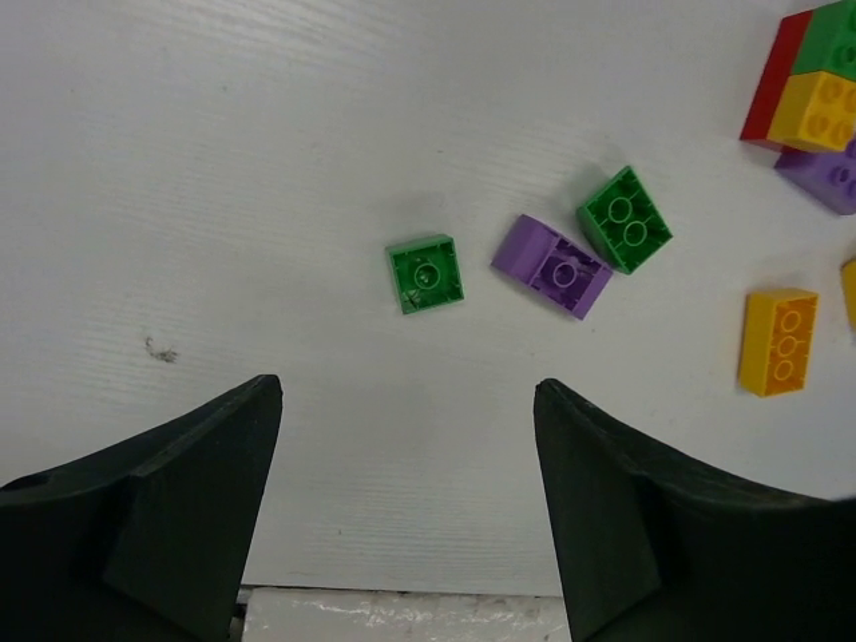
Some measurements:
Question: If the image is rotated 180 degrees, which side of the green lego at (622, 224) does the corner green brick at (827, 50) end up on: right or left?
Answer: left

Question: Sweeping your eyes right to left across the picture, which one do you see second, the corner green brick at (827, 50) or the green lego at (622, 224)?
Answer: the green lego

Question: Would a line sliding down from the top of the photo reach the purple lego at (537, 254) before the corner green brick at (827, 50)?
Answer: no

